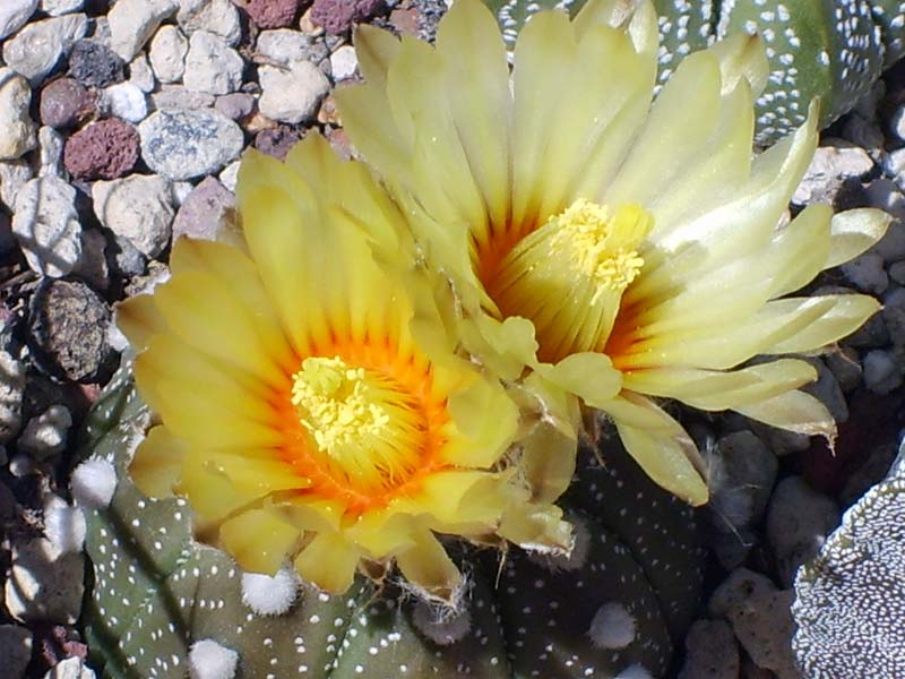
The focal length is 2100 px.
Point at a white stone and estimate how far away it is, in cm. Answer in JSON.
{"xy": [48, 225], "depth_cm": 30.8}
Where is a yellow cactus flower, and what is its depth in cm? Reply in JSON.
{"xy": [325, 394], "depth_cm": 22.5}
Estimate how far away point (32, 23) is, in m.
0.33
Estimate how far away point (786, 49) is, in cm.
30.3
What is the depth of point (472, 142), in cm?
23.3
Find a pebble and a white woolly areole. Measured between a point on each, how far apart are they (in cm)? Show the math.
Pebble: at (798, 524), depth ~ 30.8 cm
White woolly areole: at (270, 591), depth ~ 24.7 cm
Offset across the image ~ 7.2 cm
Depth offset = 30.8 - 24.7 = 6.1 cm
Straight-line distance = sqrt(offset across the image**2 + depth offset**2) = sqrt(7.2**2 + 6.1**2) = 9.4 cm
